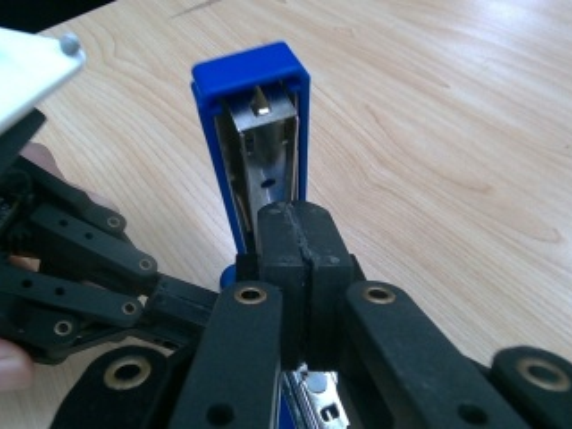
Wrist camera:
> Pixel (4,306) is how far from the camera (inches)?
Around 4.3in
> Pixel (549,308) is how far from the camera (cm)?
Around 19.1cm
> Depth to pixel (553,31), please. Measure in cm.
Around 32.1cm
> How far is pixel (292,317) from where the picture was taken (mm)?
Around 80mm
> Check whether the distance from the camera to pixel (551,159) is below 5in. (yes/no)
No
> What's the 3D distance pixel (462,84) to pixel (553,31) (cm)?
Around 10.6cm
